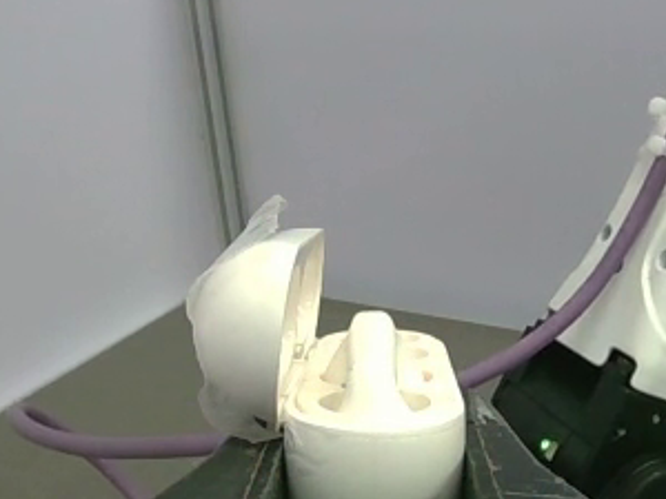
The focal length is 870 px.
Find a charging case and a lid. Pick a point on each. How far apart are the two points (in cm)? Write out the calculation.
Charging case: pixel (362, 400), depth ≈ 10.9 cm
Lid: pixel (254, 309), depth ≈ 10.8 cm
Difference in the image plane ≈ 1.8 cm
Depth difference = 10.9 - 10.8 = 0.1 cm
Total distance = √(difference in the image plane² + depth difference²) = √(1.8² + 0.1²) = 1.8 cm
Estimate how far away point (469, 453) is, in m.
0.12
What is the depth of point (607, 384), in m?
0.31
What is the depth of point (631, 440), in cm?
30.7
